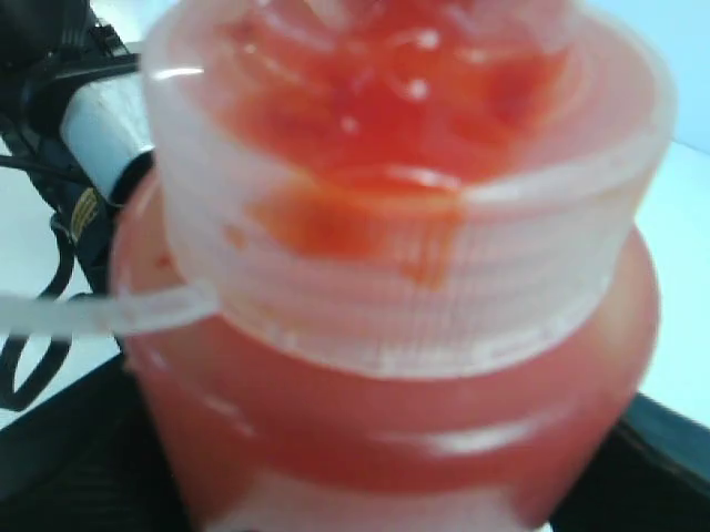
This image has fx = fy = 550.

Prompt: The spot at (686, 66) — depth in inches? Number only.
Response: 20.2

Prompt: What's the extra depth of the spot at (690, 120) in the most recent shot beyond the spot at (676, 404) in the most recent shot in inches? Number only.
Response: 9.4

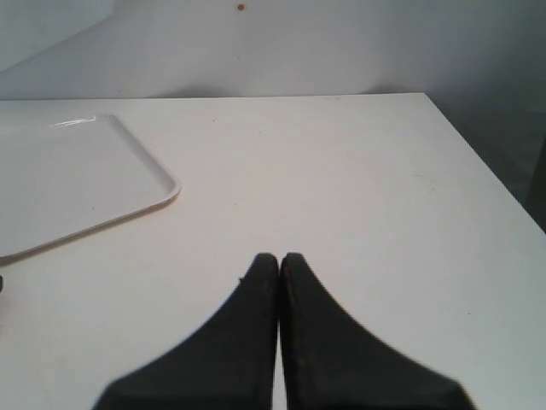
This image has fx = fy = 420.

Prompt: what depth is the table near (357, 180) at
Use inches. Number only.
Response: 19.1

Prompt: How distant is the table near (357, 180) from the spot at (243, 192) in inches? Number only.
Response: 5.2

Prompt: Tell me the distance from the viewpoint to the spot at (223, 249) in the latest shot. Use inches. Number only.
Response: 15.2

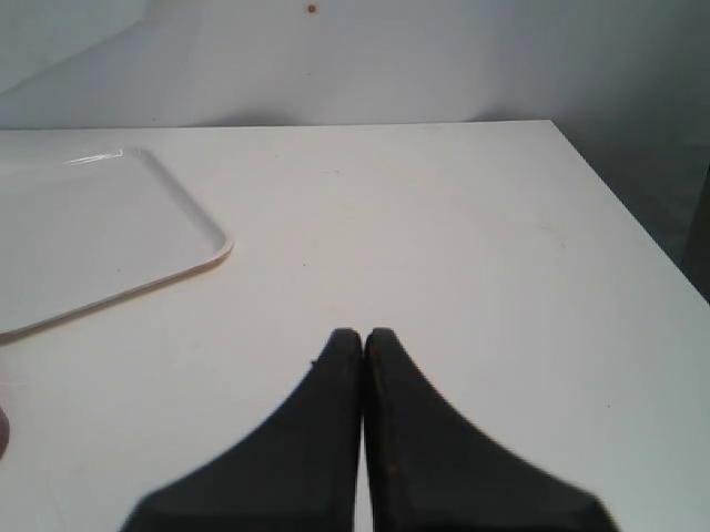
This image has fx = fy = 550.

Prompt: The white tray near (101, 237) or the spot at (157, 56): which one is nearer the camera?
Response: white tray near (101, 237)

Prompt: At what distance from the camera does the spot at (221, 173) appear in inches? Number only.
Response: 23.0

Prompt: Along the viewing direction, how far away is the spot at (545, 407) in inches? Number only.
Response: 12.8

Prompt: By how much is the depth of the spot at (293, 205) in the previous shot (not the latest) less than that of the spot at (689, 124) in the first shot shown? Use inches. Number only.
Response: 3.6

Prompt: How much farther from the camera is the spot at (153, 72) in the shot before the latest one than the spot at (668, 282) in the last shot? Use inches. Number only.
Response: 9.6

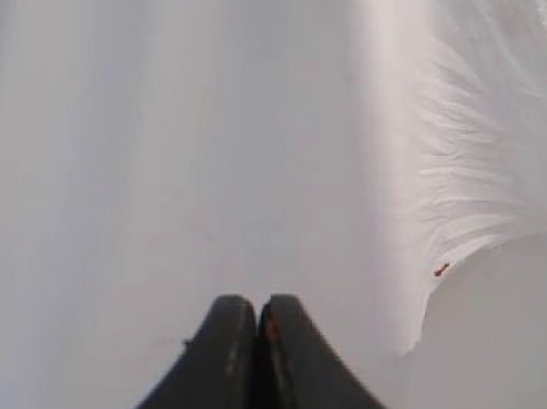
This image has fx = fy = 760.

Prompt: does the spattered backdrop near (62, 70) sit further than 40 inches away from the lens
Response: nope

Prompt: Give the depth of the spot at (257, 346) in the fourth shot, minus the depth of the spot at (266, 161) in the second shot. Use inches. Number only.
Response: -16.5

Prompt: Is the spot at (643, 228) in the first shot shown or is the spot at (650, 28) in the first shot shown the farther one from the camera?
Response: spot at (650, 28) in the first shot shown

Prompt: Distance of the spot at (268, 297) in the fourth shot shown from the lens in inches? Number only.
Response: 24.8

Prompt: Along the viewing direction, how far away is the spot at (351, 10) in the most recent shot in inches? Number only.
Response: 20.8

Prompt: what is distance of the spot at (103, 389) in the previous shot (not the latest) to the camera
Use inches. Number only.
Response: 13.2

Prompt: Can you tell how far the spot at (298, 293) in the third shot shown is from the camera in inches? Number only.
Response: 16.3

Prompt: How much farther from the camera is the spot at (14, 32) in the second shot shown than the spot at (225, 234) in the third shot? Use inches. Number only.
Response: 6.1

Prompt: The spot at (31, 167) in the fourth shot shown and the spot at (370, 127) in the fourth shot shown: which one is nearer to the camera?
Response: spot at (370, 127) in the fourth shot shown

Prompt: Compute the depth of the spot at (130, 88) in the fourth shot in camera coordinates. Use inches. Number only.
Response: 24.1

